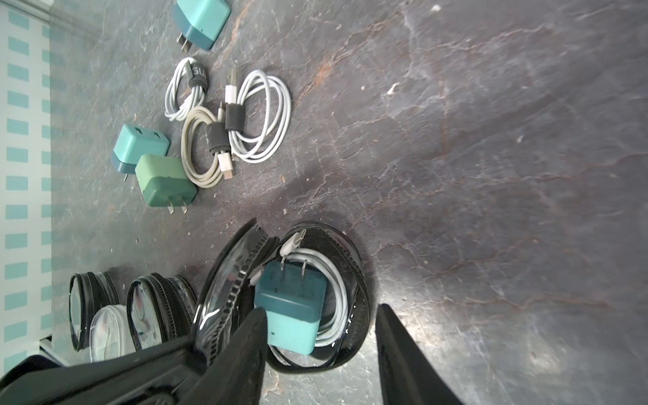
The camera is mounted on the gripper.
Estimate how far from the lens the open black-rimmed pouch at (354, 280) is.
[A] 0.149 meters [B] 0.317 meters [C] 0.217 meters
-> [A] 0.149 meters
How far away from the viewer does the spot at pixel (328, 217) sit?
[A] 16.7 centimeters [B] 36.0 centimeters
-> [A] 16.7 centimeters
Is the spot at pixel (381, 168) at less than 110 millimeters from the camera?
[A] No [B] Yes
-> [A] No
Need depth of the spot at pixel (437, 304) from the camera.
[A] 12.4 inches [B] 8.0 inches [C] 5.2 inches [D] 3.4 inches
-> [C] 5.2 inches
